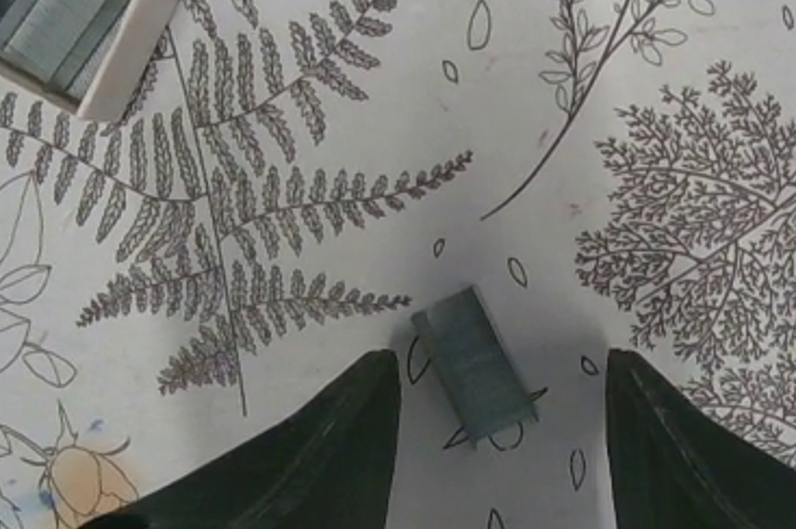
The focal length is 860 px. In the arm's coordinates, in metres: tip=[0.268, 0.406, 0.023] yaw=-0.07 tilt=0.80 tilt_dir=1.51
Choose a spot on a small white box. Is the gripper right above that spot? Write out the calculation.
Small white box: pixel (144, 22)
Where the gripper would land: (501, 364)
Offset right in the picture ~ -0.059 m
Offset up in the picture ~ 0.059 m
Picture right, in the arm's axes = (cos(yaw), sin(yaw)) = (cos(-0.07), sin(-0.07)) = (0.998, -0.070)
Picture up, in the arm's axes = (-sin(yaw), cos(yaw)) = (0.070, 0.998)
Move = offset right * picture right + offset up * picture up = -0.059 * (0.998, -0.070) + 0.059 * (0.070, 0.998) = (-0.055, 0.063) m
Target = tip + move = (0.268, 0.406) + (-0.055, 0.063) = (0.213, 0.469) m
Length of the move = sqrt((-0.055)**2 + 0.063**2) = 0.084 m
Lined up (within 0.02 m)? 0.084 >= 0.02, so no
